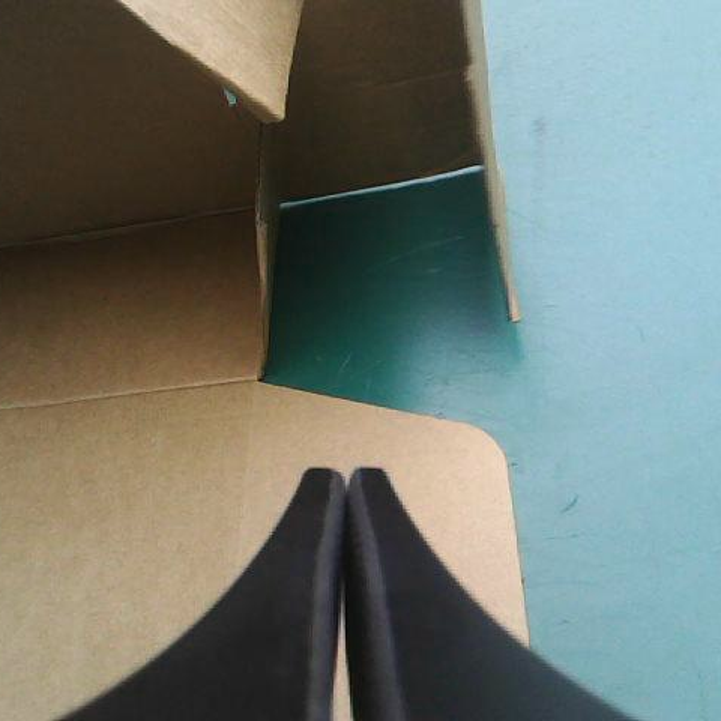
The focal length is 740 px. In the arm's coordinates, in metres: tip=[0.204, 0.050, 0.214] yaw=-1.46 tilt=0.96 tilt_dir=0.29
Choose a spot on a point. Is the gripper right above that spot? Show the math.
Point: pixel (347, 490)
Spot straight below the gripper: (442, 665)
Error right in the picture ≈ 0.004 m
Error up in the picture ≈ 0.000 m
Picture right, in the arm's axes = (cos(yaw), sin(yaw)) = (cos(-1.46), sin(-1.46)) = (0.111, -0.994)
Picture up, in the arm's axes = (-sin(yaw), cos(yaw)) = (0.994, 0.111)
Move = error right · picture right + error up · picture up = 0.004 · (0.111, -0.994) + 0.000 · (0.994, 0.111) = (0.000, -0.004) m
Target = tip + move = (0.204, 0.050) + (0.000, -0.004) = (0.204, 0.046) m
Distance to move = √(0.000² + (-0.004)²) = 0.004 m
Lined up (within 0.02 m)? 0.004 < 0.02, so yes
